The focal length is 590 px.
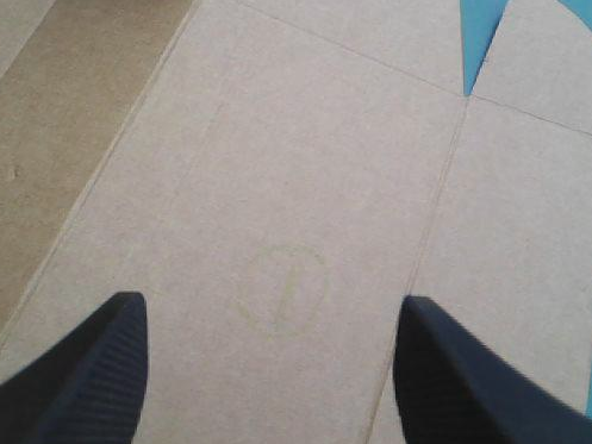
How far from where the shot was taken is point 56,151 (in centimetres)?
34.5

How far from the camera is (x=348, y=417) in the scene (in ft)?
1.01

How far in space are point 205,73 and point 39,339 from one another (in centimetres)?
18.6

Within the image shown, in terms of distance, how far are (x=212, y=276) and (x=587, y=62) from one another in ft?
0.93

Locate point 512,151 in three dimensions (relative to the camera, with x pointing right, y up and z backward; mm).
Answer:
(133, 44, -369)

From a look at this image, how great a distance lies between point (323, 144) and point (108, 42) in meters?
0.16

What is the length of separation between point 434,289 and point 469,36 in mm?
178

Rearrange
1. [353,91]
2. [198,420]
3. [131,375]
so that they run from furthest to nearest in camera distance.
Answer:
1. [353,91]
2. [198,420]
3. [131,375]

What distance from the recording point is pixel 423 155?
0.36 meters

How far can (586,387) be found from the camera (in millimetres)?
324

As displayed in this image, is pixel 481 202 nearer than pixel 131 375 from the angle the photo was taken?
No

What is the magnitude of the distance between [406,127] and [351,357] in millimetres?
145

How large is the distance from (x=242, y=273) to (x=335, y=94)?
5.15 inches

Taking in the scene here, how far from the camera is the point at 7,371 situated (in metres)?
0.30

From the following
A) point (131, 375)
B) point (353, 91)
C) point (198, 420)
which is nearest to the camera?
point (131, 375)

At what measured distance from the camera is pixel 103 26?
0.38m

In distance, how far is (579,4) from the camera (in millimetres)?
412

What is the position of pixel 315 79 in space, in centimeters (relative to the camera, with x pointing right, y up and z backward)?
(1.2, 9.3, -37.6)

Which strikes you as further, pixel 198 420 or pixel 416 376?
pixel 198 420

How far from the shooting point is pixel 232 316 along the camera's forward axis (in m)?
0.32

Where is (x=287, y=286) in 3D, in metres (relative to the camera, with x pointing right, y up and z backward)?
(-0.005, -0.035, -0.329)

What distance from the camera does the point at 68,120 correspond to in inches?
13.90
